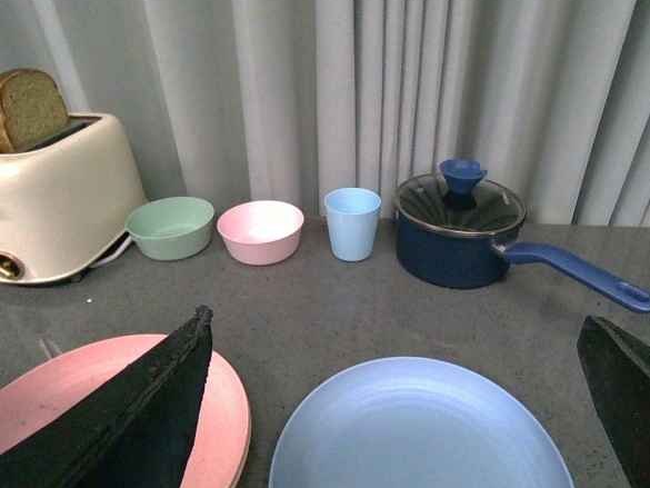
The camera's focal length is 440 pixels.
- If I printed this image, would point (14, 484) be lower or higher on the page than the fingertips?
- lower
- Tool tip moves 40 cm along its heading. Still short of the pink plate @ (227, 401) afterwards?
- no
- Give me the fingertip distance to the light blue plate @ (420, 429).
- 32.2 cm
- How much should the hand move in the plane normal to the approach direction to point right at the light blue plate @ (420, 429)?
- right: 4.7 cm, down: 27.2 cm
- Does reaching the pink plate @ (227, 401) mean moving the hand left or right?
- left
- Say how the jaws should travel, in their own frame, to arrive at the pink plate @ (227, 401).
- left: 11.8 cm, down: 24.5 cm, forward: 17.4 cm
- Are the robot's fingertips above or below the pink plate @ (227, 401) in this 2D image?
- above
